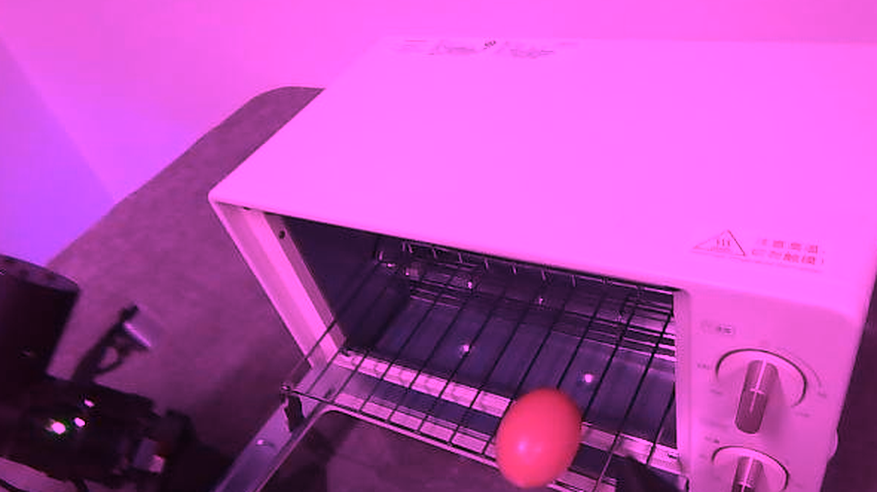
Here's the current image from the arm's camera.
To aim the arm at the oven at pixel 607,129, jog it 7.5cm right and 3.6cm up.
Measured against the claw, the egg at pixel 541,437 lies right.
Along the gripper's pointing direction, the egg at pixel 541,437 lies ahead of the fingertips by 21.7cm.
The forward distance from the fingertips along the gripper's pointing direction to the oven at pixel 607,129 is 27.7cm.
